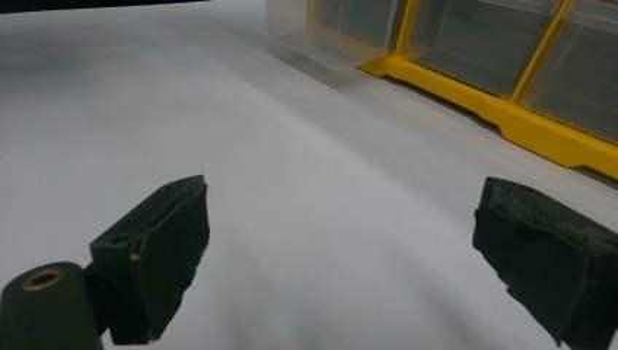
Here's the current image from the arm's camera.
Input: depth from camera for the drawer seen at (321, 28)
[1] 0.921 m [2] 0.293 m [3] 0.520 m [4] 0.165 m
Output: 2
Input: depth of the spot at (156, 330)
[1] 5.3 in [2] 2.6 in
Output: 2
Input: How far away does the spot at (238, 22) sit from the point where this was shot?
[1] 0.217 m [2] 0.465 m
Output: 2
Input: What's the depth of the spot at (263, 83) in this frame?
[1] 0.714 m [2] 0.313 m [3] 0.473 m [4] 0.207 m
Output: 2
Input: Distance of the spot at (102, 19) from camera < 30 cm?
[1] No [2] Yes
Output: 1
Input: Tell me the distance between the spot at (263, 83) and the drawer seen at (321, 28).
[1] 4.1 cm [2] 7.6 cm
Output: 2
